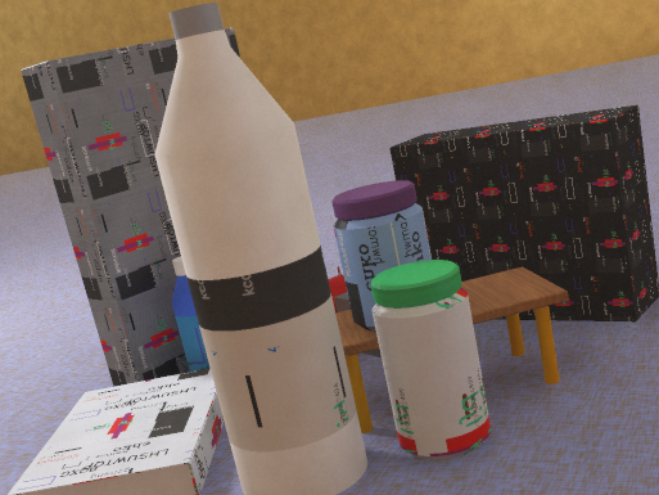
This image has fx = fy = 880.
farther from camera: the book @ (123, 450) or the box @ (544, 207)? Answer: The box.
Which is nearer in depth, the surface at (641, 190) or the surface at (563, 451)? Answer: The surface at (563, 451).
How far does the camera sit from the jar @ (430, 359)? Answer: About 55.6 cm.
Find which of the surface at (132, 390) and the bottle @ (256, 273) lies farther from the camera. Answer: The surface at (132, 390).
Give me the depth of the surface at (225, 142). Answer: About 50.9 cm.
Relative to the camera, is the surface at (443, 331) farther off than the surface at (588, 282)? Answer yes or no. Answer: No.
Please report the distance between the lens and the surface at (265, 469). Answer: About 55.6 cm.
